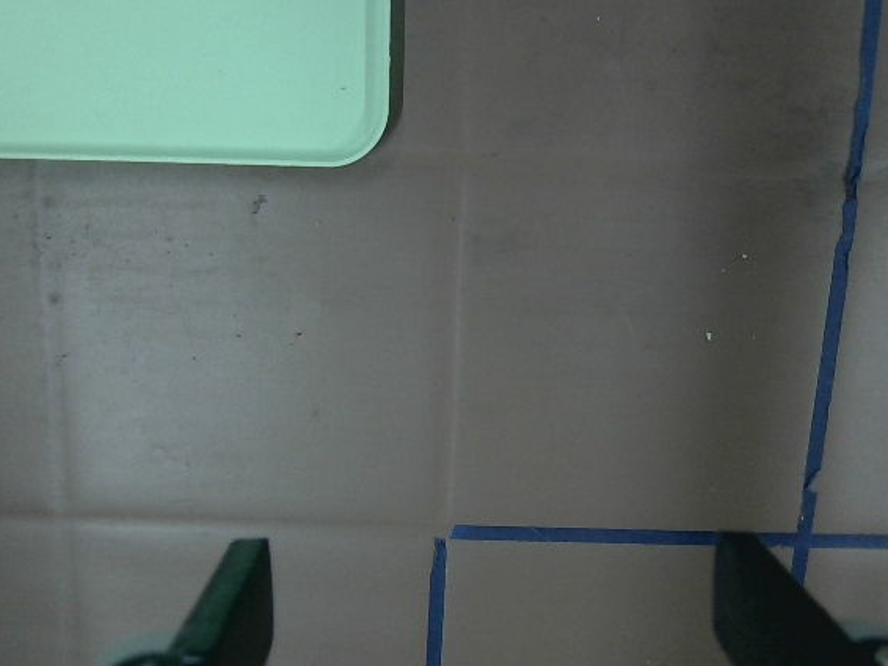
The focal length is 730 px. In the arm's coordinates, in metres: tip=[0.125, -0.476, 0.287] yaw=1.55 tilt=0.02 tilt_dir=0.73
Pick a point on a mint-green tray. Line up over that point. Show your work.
Mint-green tray: pixel (151, 38)
Spot straight below the gripper: (452, 331)
Offset right in the picture ≈ -0.168 m
Offset up in the picture ≈ 0.174 m
Picture right, in the arm's axes = (cos(yaw), sin(yaw)) = (cos(1.55), sin(1.55)) = (0.021, 1.000)
Picture up, in the arm's axes = (-sin(yaw), cos(yaw)) = (-1.000, 0.021)
Move = offset right × picture right + offset up × picture up = -0.168 × (0.021, 1.000) + 0.174 × (-1.000, 0.021) = (-0.178, -0.164) m
Goal = tip + move = (0.125, -0.476) + (-0.178, -0.164) = (-0.053, -0.640) m
Length of the move = √((-0.178)² + (-0.164)²) = 0.242 m
Lined up before the move (within 0.02 m)? 0.242 ≥ 0.02, so no
